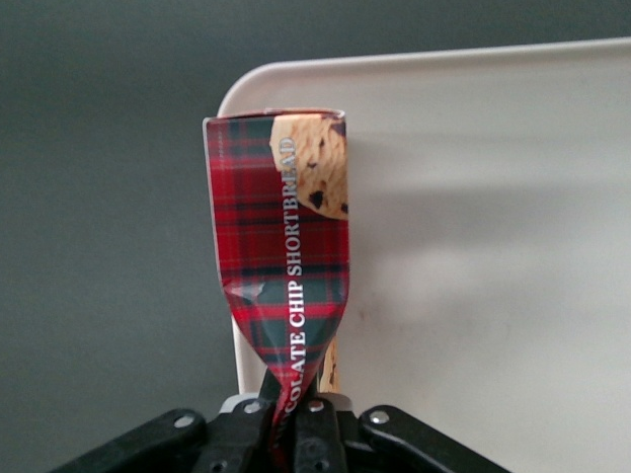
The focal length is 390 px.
is pixel (447, 221) behind pixel (332, 443) depth-wise
Yes
What's the depth to the cream-white flat tray at (478, 250) in millimeters?
210 mm
Any idea how far pixel (86, 337) is from the cream-white flat tray at (478, 250) in millimeters?
229 mm
does pixel (86, 337) sit further than 110 mm away from the lens
Yes
How far are pixel (332, 443) and pixel (401, 70) from each other in millimeters?
176 mm
Depth reading at pixel (448, 178) in millimeters?
206 mm
In three-dimensional space, how far apart are pixel (447, 221) and pixel (563, 385) in millimeters?
115 mm
what is distance of pixel (563, 385) to the camera
Measure in millimeters.
217 mm
